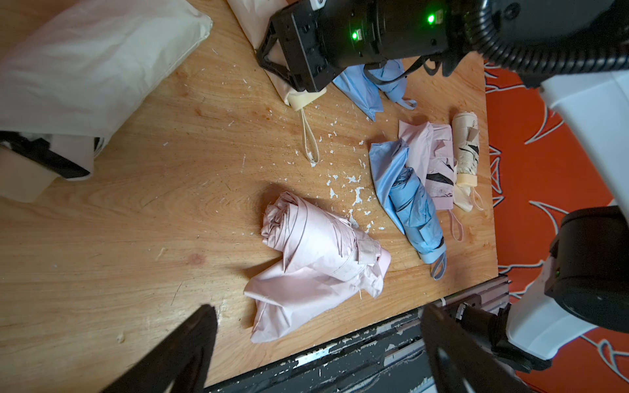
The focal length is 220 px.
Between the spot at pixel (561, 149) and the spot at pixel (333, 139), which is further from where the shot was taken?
The spot at pixel (561, 149).
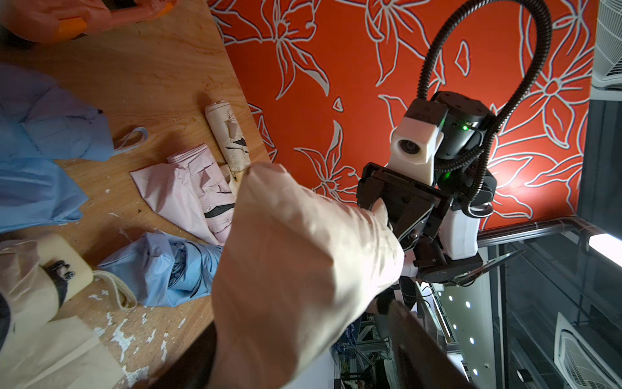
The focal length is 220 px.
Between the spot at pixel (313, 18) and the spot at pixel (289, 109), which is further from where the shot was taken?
The spot at pixel (289, 109).
